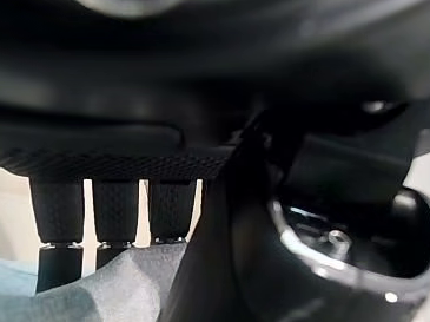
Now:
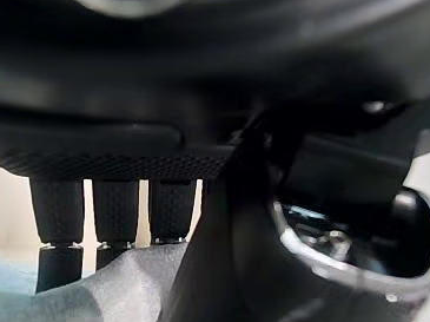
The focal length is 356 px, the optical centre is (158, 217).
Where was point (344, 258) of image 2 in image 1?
on the gripper
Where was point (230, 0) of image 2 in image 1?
on the gripper
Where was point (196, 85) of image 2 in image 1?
on the gripper
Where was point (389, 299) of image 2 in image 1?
on the gripper
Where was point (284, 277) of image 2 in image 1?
on the gripper
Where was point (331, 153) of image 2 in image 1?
on the gripper
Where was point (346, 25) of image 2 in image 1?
on the gripper
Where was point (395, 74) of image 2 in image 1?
on the gripper
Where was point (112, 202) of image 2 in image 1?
on the gripper
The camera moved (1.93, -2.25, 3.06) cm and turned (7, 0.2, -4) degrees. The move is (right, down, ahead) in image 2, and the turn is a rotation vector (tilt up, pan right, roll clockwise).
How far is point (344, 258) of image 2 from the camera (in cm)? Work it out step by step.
In image 1: it moves with the camera, so can't triangulate
Estimated depth: about 6.6 cm
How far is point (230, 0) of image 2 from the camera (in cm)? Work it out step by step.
In image 1: it moves with the camera, so can't triangulate
Estimated depth: about 5.2 cm
